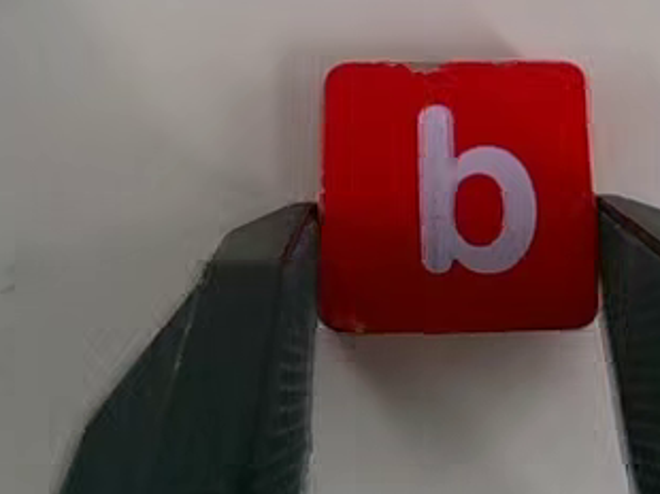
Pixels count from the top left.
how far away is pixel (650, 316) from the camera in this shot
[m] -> Its depth is about 0.079 meters.
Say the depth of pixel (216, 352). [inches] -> Estimated at 2.8 inches.
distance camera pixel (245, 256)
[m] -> 0.080 meters.
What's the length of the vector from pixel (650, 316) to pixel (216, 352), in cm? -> They're about 4.1 centimeters apart.
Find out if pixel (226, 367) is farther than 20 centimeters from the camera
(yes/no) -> no
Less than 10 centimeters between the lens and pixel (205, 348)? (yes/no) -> yes
